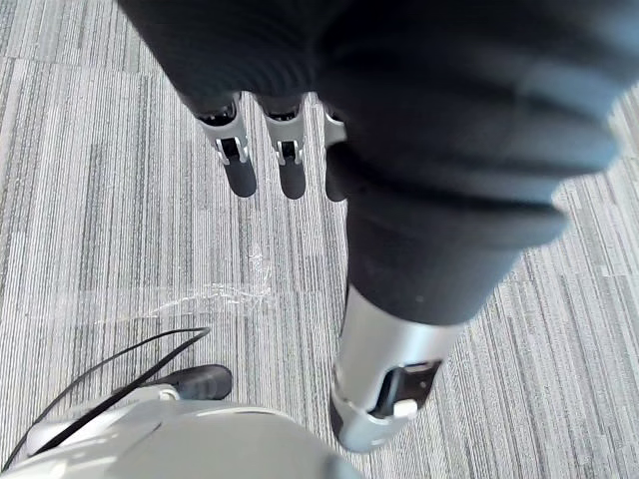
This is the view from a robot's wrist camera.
Q1. In this picture, how far from the camera is the dark ribbed cover at (429, 119)? (in millimetres) A rough figure will do.
A1. 43

Q2. The dark ribbed cover at (429, 119) is how far from the spot at (158, 436)? (in millimetres) A rough figure will do.
A2. 223

Q3. does the spot at (448, 404) exceed 920 mm in distance from the camera
(yes/no)
A3. No.

Q4. How far from the camera would you say the spot at (382, 414) is? (in millimetres) A rough figure will do.
A4. 83

Q5. Depth estimate for the spot at (127, 248), please. (in millimetres) A rough figure will do.
A5. 526

Q6. depth of the spot at (613, 229) relative to the spot at (580, 463), how much more
(in millimetres) A rough figure will do.
A6. 289

Q7. Camera-to-spot at (126, 357) range? (in millimetres) A rough figure will do.
A7. 493

Q8. So how far is the spot at (127, 248) from the spot at (382, 414)? (in millimetres) A rough figure will do.
A8. 576

